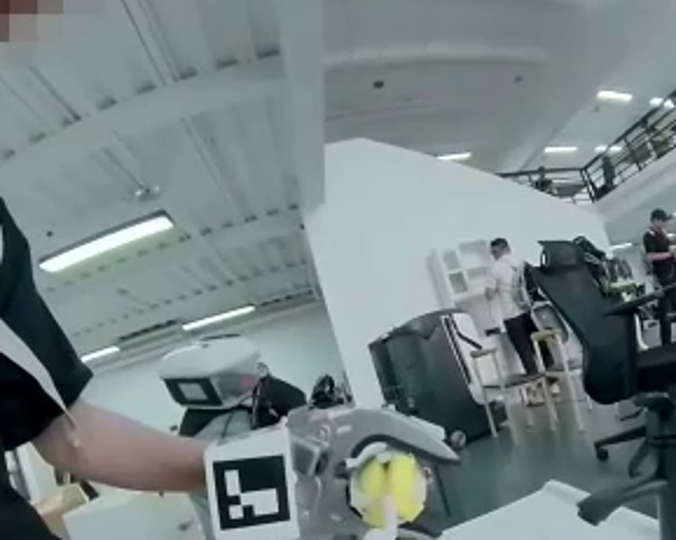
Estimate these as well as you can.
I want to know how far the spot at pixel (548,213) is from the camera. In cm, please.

438.8 cm

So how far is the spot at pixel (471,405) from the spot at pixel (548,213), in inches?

129.2 in

